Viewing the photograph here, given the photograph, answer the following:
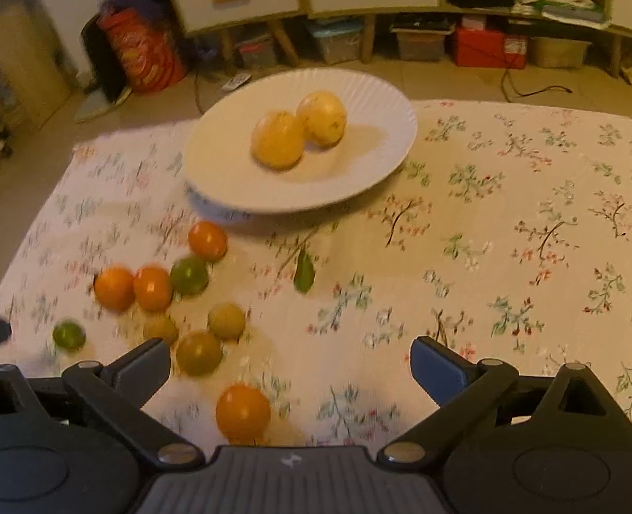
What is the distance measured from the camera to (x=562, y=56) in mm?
905

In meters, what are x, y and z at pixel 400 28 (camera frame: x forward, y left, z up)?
(0.953, -0.254, 0.655)

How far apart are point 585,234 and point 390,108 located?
0.207 m

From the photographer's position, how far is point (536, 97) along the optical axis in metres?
0.868

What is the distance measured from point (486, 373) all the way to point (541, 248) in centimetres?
21.5

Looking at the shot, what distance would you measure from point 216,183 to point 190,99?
0.987m

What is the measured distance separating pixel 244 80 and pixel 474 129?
3.140 ft

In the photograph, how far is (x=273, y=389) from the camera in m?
0.235

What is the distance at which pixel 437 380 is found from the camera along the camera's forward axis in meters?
0.110

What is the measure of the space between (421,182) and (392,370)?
0.533ft

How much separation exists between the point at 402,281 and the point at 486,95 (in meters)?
0.878

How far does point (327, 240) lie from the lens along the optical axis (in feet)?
0.959

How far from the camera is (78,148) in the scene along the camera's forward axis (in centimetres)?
45.0

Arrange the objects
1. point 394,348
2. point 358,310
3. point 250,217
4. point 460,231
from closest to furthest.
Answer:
1. point 394,348
2. point 358,310
3. point 460,231
4. point 250,217

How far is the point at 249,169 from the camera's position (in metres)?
0.343

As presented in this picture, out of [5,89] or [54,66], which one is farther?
[54,66]

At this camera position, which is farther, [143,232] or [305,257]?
[143,232]

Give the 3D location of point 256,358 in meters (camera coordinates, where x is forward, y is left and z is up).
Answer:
(0.251, 0.039, -0.068)

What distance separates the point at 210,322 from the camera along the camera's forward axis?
25.1 cm

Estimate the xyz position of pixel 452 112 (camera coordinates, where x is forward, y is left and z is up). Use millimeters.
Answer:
(365, -144, 149)

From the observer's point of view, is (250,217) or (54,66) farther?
(54,66)

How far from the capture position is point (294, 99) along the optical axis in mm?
381

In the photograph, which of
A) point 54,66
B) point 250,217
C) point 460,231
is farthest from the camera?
point 54,66
